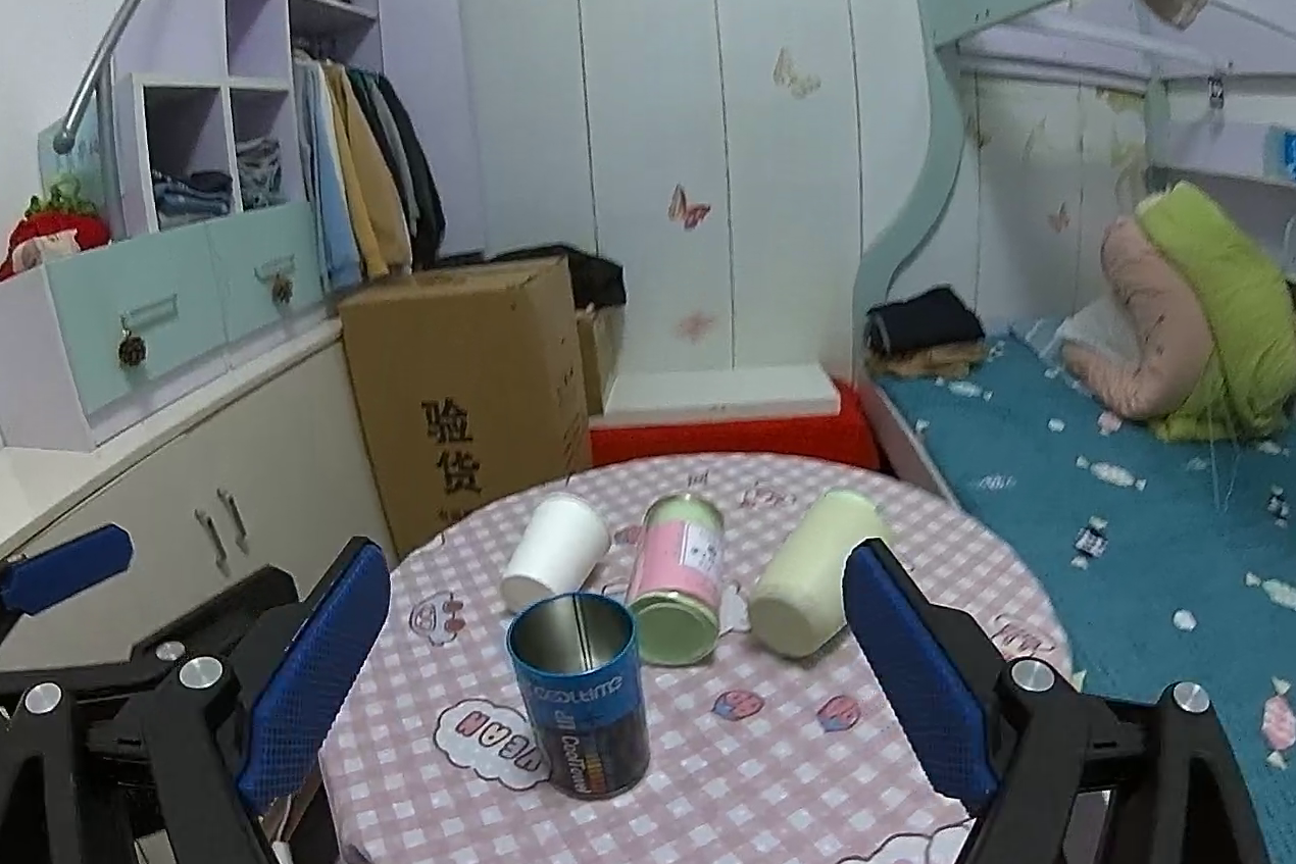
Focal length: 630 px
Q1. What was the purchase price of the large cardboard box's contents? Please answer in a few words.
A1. Cannot be determined from the photo

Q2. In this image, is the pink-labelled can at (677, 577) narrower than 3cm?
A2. no

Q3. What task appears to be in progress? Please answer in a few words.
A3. Possibly picking up or arranging containers

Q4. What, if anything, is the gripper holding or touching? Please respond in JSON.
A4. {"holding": null, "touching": null}

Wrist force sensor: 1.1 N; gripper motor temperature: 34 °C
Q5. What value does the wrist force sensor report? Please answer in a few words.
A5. 1.1 N

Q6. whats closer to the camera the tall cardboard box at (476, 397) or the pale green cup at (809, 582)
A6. the pale green cup

